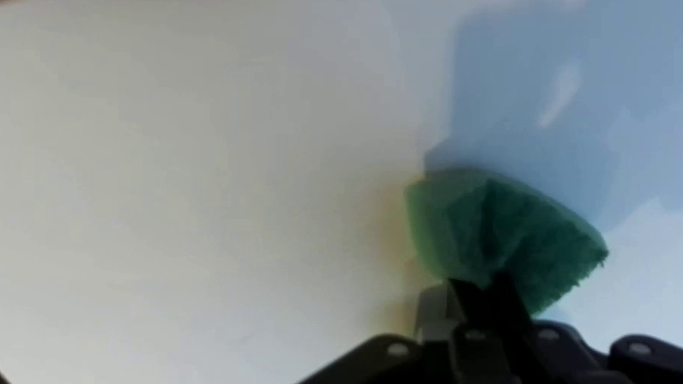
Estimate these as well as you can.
grip width for the sponge (cm): 3.2
longest extent of the sponge (cm): 5.9
the white tabletop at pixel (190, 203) distance to camera (cm): 16.3
the sponge depth estimate (cm): 15.9
